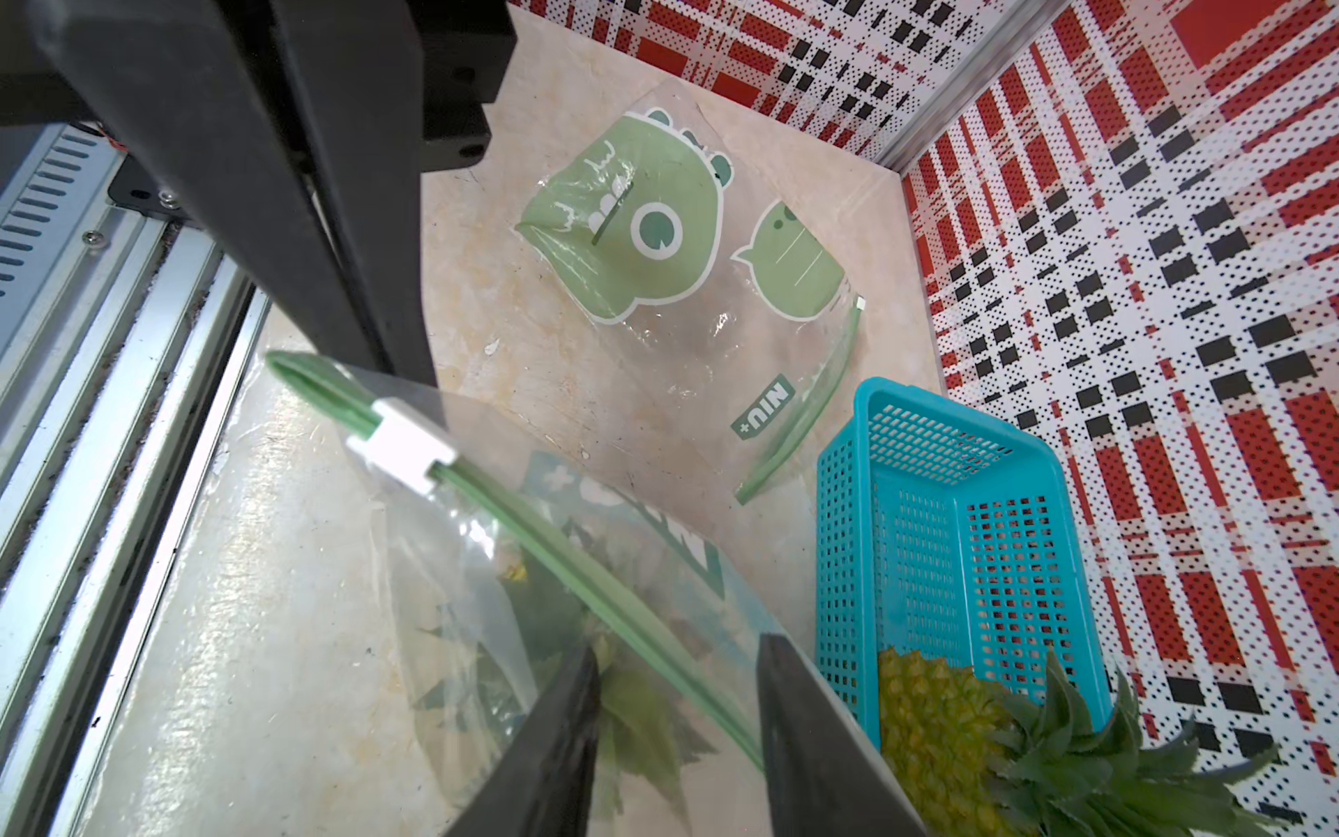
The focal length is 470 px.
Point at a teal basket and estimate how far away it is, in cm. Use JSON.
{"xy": [950, 562], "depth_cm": 52.6}
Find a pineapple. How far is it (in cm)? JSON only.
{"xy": [1001, 765], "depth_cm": 27.3}
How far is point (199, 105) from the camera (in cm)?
7.1
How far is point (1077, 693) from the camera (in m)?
0.27
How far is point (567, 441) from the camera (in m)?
0.41
